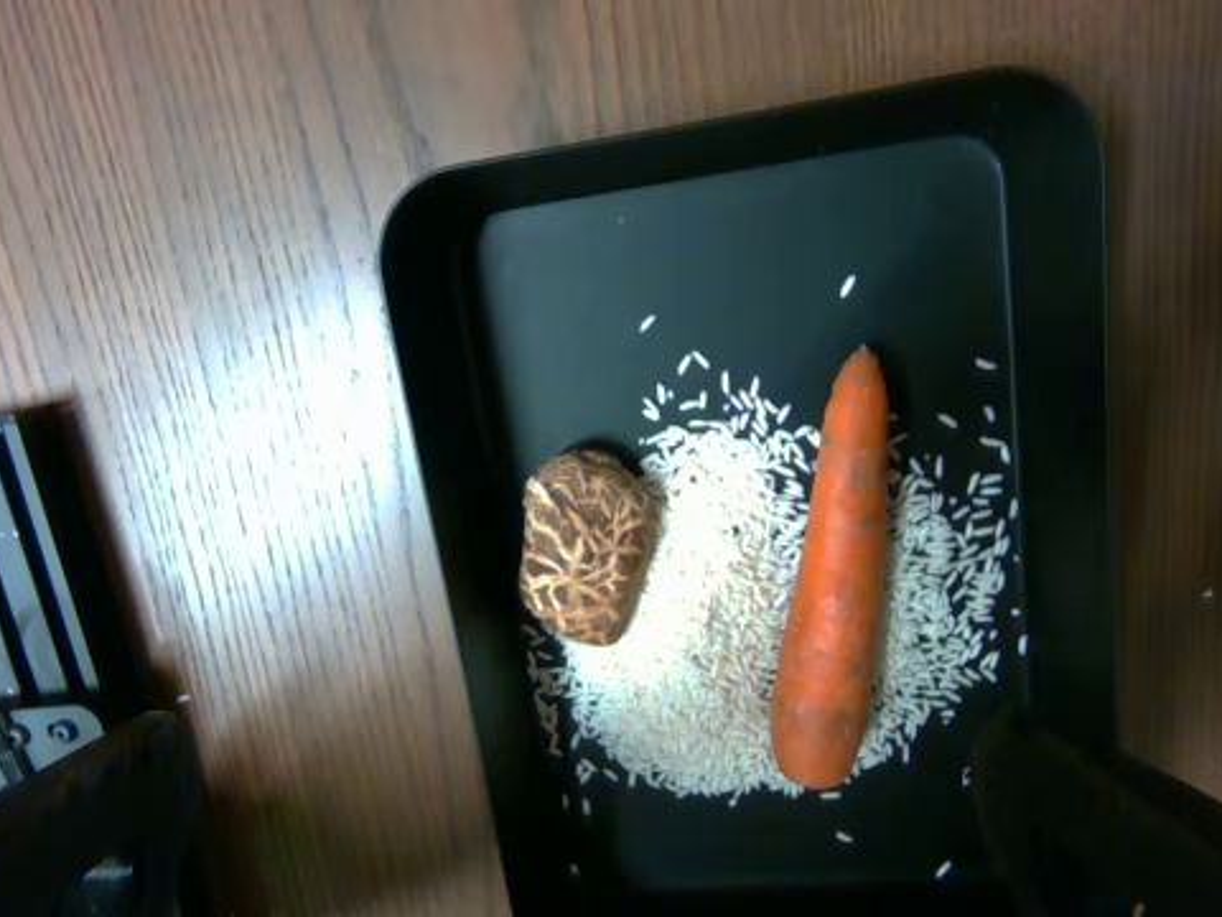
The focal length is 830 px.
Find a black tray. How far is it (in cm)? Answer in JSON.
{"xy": [922, 189], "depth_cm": 23.7}
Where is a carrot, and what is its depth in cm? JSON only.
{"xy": [831, 635], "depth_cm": 24.8}
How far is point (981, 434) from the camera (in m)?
0.251
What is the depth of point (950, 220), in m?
0.238
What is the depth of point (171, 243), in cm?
27.7
